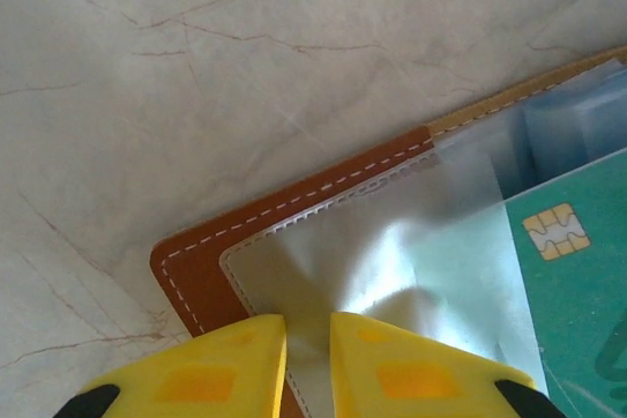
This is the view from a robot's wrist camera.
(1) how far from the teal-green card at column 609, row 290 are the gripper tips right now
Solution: 5.9 cm.
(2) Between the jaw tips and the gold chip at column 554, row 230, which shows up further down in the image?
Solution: The jaw tips.
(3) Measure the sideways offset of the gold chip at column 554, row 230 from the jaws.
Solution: 4.6 cm right.
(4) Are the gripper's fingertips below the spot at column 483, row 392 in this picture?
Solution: No.
